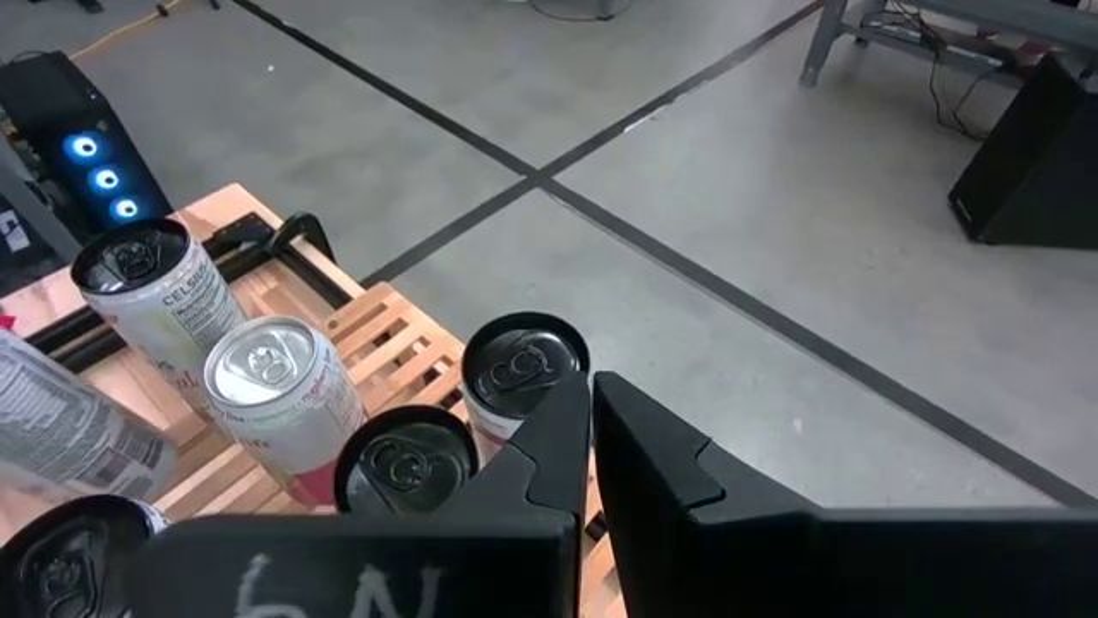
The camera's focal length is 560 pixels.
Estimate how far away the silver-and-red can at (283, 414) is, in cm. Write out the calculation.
Actual size ≈ 6.1 cm
Edges: (249, 449), (339, 359)
Apparent size = √((339 − 249)² + (449 − 359)²) = 127 px
Distance = focal length × actual size ÷ apparent size = 560 × 6.1 ÷ 127 = 26.9 cm
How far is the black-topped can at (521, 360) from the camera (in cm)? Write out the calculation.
Actual size ≈ 5.7 cm
Edges: (468, 408), (565, 322)
Apparent size = √((565 − 468)² + (408 − 322)²) = 130 px
Distance = focal length × actual size ÷ apparent size = 560 × 5.7 ÷ 130 = 24.6 cm
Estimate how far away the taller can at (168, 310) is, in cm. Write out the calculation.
Actual size ≈ 5.6 cm
Edges: (134, 345), (214, 265)
Apparent size = √((214 − 134)² + (345 − 265)²) = 113 px
Distance = focal length × actual size ÷ apparent size = 560 × 5.6 ÷ 113 = 27.8 cm
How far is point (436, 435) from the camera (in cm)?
21.4
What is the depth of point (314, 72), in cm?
272.2
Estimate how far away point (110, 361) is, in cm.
62.5
